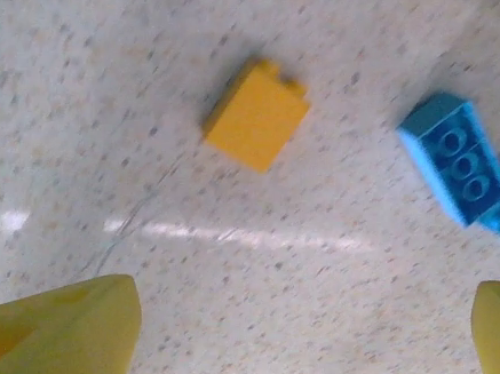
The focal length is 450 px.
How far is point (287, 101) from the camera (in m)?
0.190
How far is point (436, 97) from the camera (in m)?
0.222
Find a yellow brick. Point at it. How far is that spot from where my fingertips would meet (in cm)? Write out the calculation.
Where the fingertips would meet: pixel (304, 302), depth: about 9.3 cm
Yellow brick: pixel (256, 113), depth: about 18.8 cm
Forward = object depth - fingertip depth = 18.8 - 9.3 = 9.5 cm
Right of the fingertips: about -1.9 cm
Down from the fingertips: about -4.5 cm
Straight-line distance = sqrt(forward^2 + right^2 + down^2) = sqrt(9.5^2 + (-1.9)^2 + (-4.5)^2) = 10.7 cm
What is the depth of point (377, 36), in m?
0.208
